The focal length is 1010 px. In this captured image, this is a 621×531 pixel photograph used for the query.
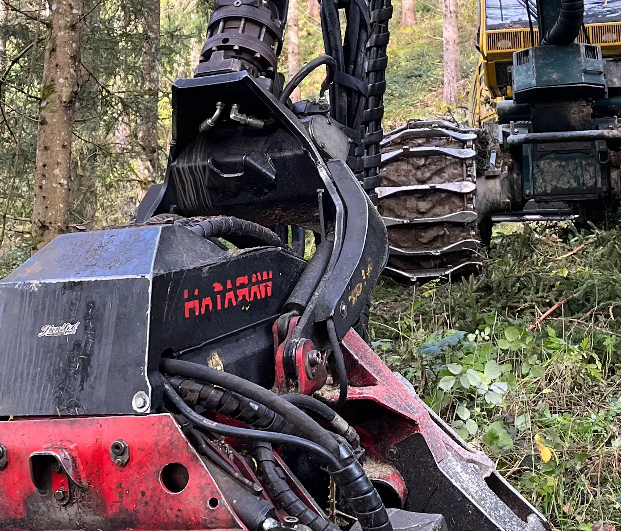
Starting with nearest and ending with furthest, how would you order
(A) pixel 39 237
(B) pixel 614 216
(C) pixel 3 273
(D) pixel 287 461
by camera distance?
(D) pixel 287 461 → (A) pixel 39 237 → (B) pixel 614 216 → (C) pixel 3 273

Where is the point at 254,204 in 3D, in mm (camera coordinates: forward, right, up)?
(3401, -187, 207)

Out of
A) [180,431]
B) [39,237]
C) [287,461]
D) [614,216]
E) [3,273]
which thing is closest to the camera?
[180,431]

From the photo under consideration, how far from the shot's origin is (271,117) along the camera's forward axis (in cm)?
326

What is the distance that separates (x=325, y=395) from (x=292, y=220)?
62 cm

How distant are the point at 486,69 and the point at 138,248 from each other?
26.4 ft

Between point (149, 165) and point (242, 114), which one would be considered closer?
point (242, 114)

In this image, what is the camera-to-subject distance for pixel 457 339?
5475 millimetres

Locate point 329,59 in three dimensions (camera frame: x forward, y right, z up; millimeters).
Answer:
(3897, 73, 801)

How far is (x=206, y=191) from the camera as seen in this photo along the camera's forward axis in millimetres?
3380

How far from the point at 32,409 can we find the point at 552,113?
236 inches

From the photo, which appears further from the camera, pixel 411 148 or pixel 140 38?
pixel 140 38

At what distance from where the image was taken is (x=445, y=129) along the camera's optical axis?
7.70 m

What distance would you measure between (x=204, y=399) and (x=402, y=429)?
957 millimetres

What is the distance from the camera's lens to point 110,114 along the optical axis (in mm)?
9272

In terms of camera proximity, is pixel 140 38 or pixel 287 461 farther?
pixel 140 38

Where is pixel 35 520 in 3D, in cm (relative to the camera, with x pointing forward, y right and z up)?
(254, -66, -61)

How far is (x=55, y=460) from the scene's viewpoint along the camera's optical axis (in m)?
2.50

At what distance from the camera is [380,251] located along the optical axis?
343 centimetres

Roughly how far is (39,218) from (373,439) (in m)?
3.78

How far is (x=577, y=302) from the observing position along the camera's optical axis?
686cm

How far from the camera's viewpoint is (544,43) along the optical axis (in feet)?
24.8

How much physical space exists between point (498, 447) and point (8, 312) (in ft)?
8.13
